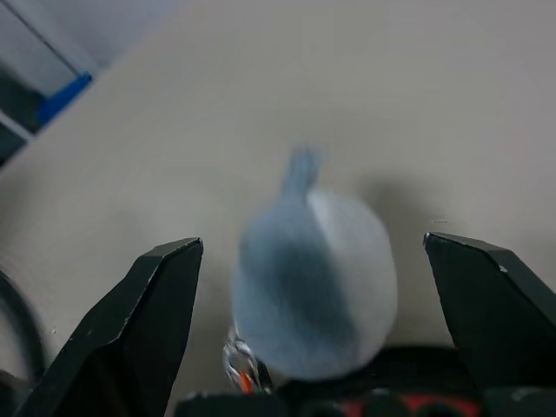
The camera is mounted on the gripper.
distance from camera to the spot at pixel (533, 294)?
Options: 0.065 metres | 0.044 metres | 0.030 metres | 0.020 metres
0.065 metres
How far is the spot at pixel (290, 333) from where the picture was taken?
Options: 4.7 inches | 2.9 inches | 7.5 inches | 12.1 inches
4.7 inches
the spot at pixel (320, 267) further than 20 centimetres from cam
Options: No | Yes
No
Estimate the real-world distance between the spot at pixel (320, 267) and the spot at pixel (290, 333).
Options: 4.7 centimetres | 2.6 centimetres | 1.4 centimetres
2.6 centimetres
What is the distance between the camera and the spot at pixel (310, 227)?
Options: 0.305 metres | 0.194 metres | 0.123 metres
0.123 metres
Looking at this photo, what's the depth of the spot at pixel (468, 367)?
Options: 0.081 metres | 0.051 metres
0.081 metres
